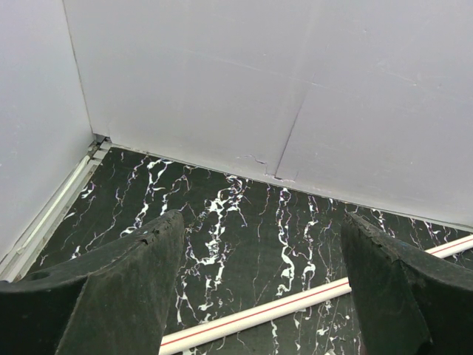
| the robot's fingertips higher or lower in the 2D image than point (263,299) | higher |
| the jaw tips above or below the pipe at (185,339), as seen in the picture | above |
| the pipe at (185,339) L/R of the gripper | left |
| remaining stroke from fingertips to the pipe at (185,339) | 2.8 cm |
